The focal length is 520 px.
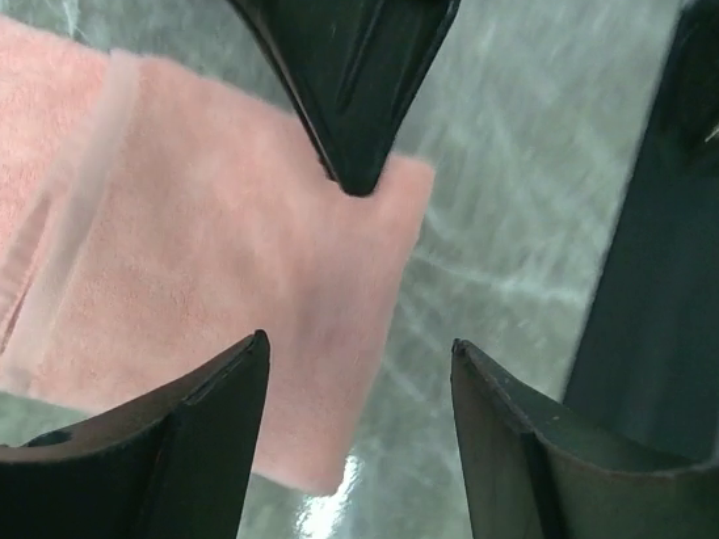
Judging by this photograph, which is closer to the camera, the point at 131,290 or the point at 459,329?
the point at 131,290

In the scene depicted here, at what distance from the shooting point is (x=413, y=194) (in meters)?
0.291

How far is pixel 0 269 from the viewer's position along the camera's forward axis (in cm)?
25.6

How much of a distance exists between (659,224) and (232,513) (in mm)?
343

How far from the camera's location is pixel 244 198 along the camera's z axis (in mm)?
290

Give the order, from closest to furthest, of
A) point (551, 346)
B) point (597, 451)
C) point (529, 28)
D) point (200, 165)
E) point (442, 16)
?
point (597, 451) < point (442, 16) < point (200, 165) < point (551, 346) < point (529, 28)

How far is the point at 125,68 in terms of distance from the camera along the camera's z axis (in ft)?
0.948

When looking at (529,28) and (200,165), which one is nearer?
(200,165)

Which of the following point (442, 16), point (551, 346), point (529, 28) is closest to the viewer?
point (442, 16)

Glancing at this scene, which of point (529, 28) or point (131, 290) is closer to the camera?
point (131, 290)

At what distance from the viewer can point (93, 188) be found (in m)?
0.273

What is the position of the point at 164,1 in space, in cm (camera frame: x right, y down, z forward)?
(-11.2, -15.3, 30.2)

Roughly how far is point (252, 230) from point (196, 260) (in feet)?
0.112

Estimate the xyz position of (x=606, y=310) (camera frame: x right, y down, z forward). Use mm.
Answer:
(161, 26, 327)

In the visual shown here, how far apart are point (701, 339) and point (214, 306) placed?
317 mm

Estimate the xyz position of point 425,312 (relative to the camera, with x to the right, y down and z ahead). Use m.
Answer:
(0.039, 0.026, 0.301)

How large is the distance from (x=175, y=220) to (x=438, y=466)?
19.9 cm

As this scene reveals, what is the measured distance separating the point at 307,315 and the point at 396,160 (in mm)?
100

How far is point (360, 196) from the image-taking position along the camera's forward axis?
205mm

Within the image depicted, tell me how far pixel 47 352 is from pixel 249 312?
98 mm

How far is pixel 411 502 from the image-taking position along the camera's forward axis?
27.9cm

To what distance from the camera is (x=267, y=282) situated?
0.930ft

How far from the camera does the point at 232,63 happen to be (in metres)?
0.304
